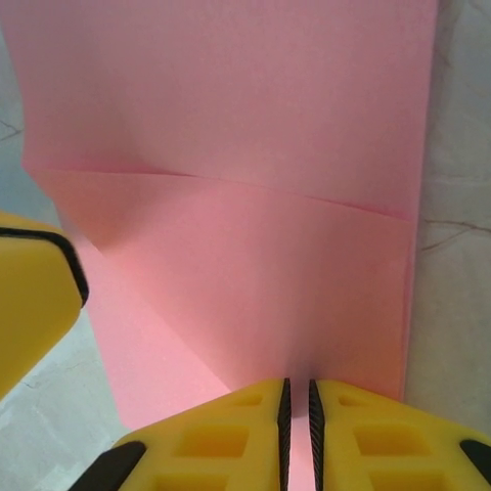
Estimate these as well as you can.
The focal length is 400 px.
Advance the TCP 2 centimeters along its approach direction: would it remain short of the sheet located at 237,102?
Nope.
Which way in the onboard image, up or down, gets the tool pointing at the sheet located at 237,102?
Camera frame says up.
Looking down from my wrist, is the sheet located at 237,102 off to my left?
Yep.
